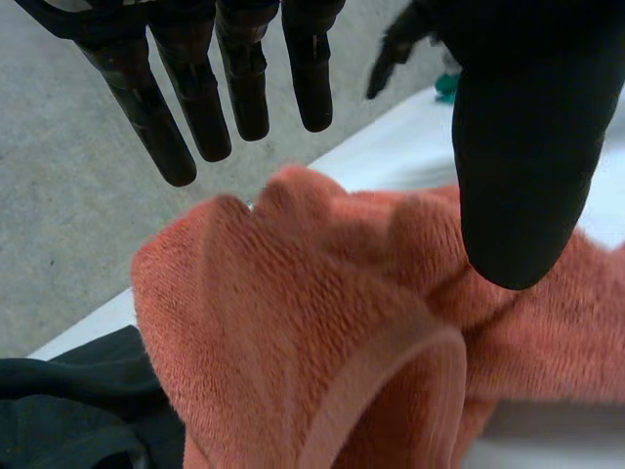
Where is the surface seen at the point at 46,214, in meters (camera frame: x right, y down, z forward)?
(-0.408, -0.036, 0.581)

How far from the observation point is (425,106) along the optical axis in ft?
2.484

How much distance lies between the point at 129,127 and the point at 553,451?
0.677m

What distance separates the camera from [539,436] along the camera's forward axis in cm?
17.7

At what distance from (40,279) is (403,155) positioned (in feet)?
1.887

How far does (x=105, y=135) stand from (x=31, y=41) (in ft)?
0.508

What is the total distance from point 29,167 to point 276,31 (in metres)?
0.495

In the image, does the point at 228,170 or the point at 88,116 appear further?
the point at 228,170

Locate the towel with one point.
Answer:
[294,333]

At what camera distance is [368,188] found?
49.0cm

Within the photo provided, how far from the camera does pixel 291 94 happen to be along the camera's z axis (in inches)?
30.66

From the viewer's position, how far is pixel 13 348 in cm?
57.3

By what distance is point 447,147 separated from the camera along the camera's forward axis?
0.479m

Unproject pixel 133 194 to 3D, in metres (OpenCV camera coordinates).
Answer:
(-0.303, -0.072, 0.642)

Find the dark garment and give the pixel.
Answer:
(68, 401)

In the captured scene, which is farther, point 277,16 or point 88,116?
point 277,16

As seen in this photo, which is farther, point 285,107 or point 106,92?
point 285,107

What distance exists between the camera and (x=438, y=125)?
58.3 centimetres

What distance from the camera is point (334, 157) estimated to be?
0.751 m
